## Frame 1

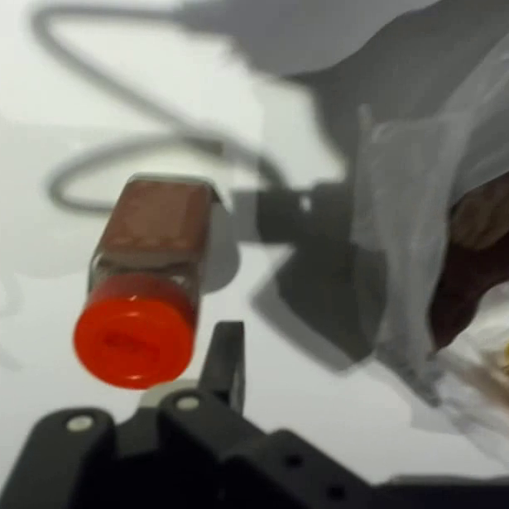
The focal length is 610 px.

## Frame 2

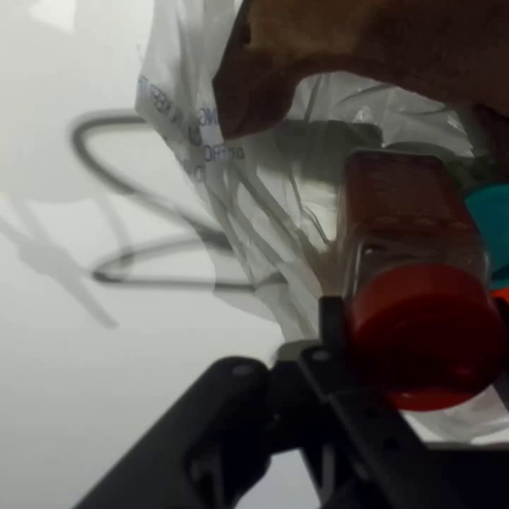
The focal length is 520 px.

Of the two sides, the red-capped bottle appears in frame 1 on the left.
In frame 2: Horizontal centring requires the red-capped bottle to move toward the left.
